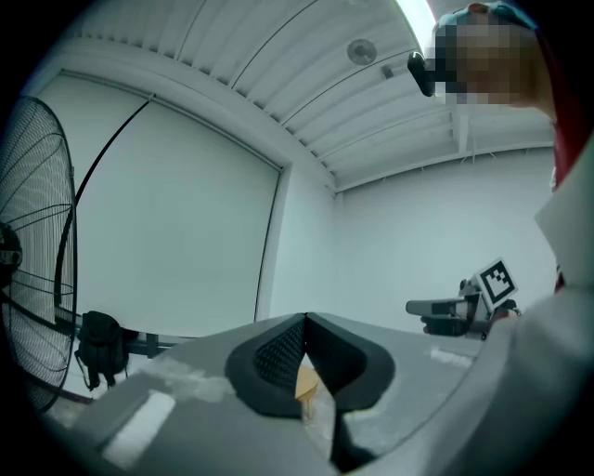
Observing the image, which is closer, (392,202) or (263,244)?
(263,244)

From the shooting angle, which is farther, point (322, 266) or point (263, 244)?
point (322, 266)

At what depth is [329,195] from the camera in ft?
7.102

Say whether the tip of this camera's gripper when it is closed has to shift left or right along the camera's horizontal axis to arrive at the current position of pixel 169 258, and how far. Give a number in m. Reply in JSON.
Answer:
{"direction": "left", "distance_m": 0.963}

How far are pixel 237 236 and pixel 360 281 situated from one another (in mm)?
1523

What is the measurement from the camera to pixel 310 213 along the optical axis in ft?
5.723

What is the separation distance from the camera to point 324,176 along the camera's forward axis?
1.951 m

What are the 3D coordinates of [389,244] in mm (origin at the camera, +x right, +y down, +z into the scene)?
(1109, 57, 1548)

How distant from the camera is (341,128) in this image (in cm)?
135.9

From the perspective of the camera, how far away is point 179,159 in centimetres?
90.0

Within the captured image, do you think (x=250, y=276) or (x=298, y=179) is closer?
(x=250, y=276)

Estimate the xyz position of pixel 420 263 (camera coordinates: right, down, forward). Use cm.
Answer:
(134.5, 26.6, 124.9)

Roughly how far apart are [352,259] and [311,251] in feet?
2.005

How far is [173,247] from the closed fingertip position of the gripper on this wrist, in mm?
1197

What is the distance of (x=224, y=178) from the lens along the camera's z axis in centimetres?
120.1

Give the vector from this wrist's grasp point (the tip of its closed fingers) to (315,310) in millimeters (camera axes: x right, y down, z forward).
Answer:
(181, 778, 1430)

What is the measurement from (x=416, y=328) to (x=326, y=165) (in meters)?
2.399

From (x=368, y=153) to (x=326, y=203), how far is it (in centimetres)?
91.5

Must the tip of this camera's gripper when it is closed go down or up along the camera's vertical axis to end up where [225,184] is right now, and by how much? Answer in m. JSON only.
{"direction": "up", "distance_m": 0.581}

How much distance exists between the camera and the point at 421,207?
1.370 metres

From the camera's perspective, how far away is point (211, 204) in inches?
43.03

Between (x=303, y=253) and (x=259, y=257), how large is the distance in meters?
0.474

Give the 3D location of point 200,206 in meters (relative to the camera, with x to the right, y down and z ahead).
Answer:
(-0.834, -0.275, 1.022)

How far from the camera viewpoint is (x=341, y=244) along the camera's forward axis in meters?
1.988

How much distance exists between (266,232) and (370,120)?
1718 millimetres
